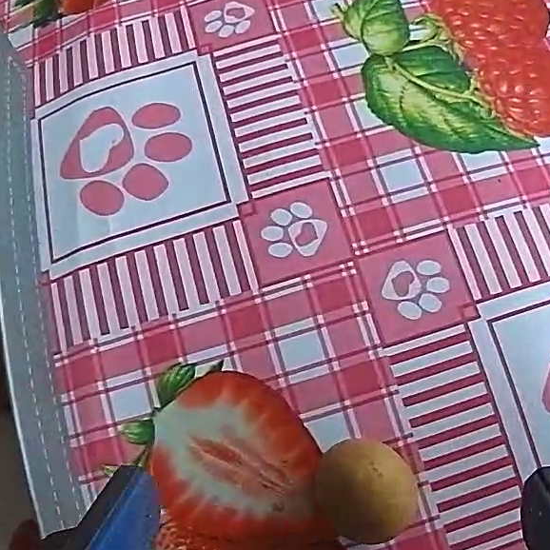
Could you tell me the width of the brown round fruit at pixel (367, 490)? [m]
Looks like 0.025 metres.

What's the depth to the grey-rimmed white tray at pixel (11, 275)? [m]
Maybe 0.148 metres.

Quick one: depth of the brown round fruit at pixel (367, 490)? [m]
I'd say 0.135 metres.

